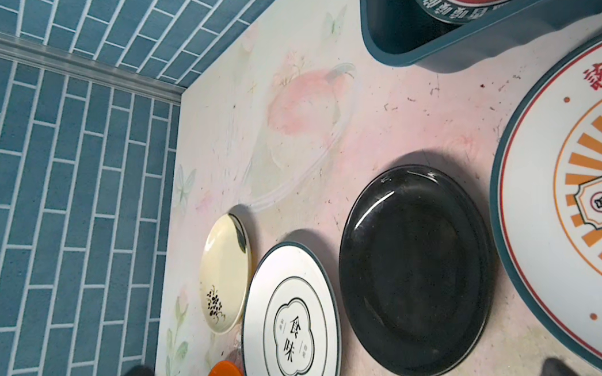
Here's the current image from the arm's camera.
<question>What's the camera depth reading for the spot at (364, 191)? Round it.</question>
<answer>~35 cm</answer>
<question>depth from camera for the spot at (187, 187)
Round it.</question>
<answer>~78 cm</answer>
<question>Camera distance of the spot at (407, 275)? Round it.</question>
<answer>~32 cm</answer>
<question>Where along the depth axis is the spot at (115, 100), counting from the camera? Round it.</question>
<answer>~88 cm</answer>
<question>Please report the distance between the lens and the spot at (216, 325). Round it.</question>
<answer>~58 cm</answer>
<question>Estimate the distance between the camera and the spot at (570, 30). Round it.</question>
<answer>~24 cm</answer>
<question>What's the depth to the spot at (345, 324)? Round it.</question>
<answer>~38 cm</answer>
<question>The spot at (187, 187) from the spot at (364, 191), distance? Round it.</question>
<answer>~51 cm</answer>
